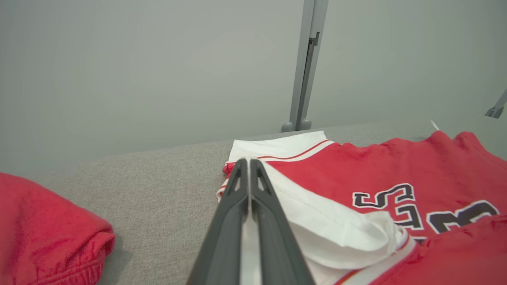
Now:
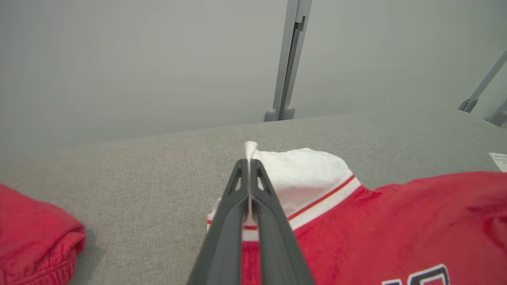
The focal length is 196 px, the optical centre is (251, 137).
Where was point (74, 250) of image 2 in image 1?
[104, 250]
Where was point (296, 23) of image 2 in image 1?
[310, 38]
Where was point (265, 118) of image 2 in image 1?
[282, 130]
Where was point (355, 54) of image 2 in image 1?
[370, 65]
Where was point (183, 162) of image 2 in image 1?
[206, 169]
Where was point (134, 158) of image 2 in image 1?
[159, 166]
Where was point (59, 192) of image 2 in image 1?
[88, 197]
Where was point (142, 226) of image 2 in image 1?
[169, 230]
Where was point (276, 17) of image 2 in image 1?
[290, 33]
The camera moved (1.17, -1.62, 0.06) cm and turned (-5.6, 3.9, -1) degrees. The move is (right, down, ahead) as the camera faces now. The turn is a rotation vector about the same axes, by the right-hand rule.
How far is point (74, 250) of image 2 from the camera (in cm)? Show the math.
Same point in image 1: (104, 250)
Lens distortion: too large to triangulate
Estimated depth ≈ 13.6 cm
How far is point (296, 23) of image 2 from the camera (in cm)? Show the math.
Same point in image 1: (310, 38)
Lens distortion: small
Corrected for the turn = (310, 38) rotated by (5.6, -3.9, 1) degrees = (301, 16)
Parallax in y = 16 − 23 = -7 px, too small to triangulate
Estimated depth ≈ 48.2 cm
